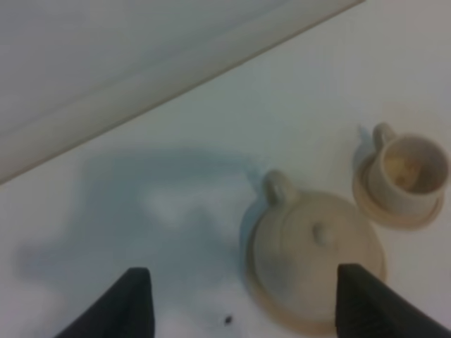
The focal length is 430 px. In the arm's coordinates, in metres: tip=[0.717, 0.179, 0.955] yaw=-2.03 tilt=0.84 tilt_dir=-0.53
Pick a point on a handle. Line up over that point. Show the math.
Handle: at (384, 134)
Where the gripper would land: (211, 334)
Gap right in the image ≈ 0.147 m
Gap up in the image ≈ 0.159 m
Image right, in the arm's axes = (cos(yaw), sin(yaw)) = (cos(-2.03), sin(-2.03)) = (-0.443, -0.896)
Image up, in the arm's axes = (-sin(yaw), cos(yaw)) = (0.896, -0.443)
Move = gap right × image right + gap up × image up = 0.147 × (-0.443, -0.896) + 0.159 × (0.896, -0.443) = (0.077, -0.202) m
New position = tip + move = (0.717, 0.179) + (0.077, -0.202) = (0.794, -0.023) m
Distance to move = √(0.077² + (-0.202)²) = 0.216 m
Lined up already (within 0.02 m)? 0.216 ≥ 0.02, so no
